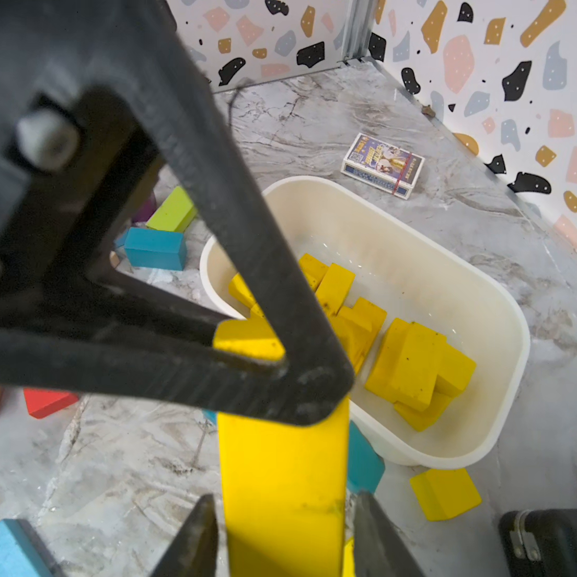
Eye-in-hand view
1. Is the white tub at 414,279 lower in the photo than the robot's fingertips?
no
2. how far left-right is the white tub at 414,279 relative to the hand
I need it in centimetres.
right by 11.8
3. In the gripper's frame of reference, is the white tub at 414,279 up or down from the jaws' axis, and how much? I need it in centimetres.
down by 3.5
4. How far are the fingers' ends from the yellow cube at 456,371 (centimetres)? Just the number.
23.0
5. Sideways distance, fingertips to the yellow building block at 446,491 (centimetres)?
right by 10.8
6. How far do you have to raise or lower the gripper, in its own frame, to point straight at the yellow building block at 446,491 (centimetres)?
down by 12.2
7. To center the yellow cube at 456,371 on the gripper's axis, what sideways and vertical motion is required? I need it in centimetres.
right by 13.4, down by 7.7
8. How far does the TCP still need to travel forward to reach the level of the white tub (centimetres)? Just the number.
24.7
